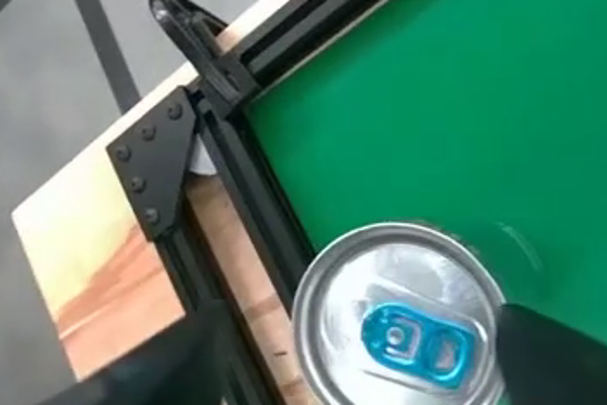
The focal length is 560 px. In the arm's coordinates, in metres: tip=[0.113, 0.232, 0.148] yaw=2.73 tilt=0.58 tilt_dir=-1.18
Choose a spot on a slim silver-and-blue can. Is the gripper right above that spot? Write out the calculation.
Slim silver-and-blue can: at (400, 336)
Going straight down, the gripper lands at: (392, 316)
Error right in the image ≈ 0.002 m
Error up in the image ≈ -0.005 m
Image right, in the arm's axes = (cos(yaw), sin(yaw)) = (cos(2.73), sin(2.73)) = (-0.916, 0.400)
Image up, in the arm's axes = (-sin(yaw), cos(yaw)) = (-0.400, -0.916)
Move = error right × image right + error up × image up = 0.002 × (-0.916, 0.400) + (-0.005) × (-0.400, -0.916) = (0.000, 0.005) m
Goal = tip + move = (0.113, 0.232) + (0.000, 0.005) = (0.113, 0.237) m
Length of the move = √(0.000² + 0.005²) = 0.005 m
Lined up (within 0.02 m)? 0.005 < 0.02, so yes
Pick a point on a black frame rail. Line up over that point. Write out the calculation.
Black frame rail: at (239, 102)
Going straight down, the gripper lands at: (392, 316)
Error right in the image ≈ -0.110 m
Error up in the image ≈ 0.087 m
Image right, in the arm's axes = (cos(yaw), sin(yaw)) = (cos(2.73), sin(2.73)) = (-0.916, 0.400)
Image up, in the arm's axes = (-sin(yaw), cos(yaw)) = (-0.400, -0.916)
Move = error right × image right + error up × image up = -0.110 × (-0.916, 0.400) + 0.087 × (-0.400, -0.916) = (0.066, -0.124) m
Goal = tip + move = (0.113, 0.232) + (0.066, -0.124) = (0.179, 0.108) m
Length of the move = √(0.066² + (-0.124)²) = 0.140 m
Lined up before the move (within 0.02 m)? 0.140 ≥ 0.02, so no
